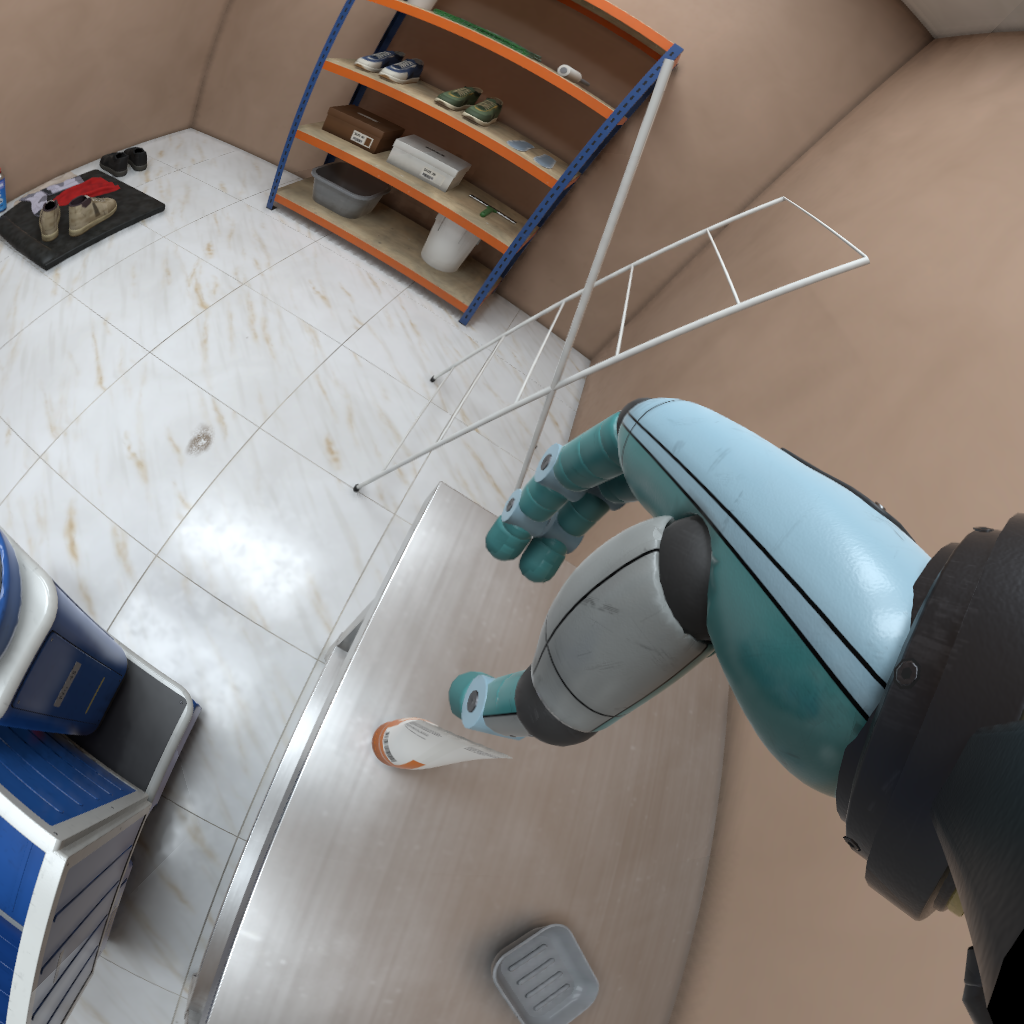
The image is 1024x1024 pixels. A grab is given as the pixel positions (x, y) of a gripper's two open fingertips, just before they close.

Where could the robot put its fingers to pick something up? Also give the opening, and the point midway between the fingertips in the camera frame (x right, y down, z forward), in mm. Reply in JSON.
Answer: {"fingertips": [[434, 714], [464, 775]], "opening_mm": 44, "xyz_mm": [-39, 145, 261]}

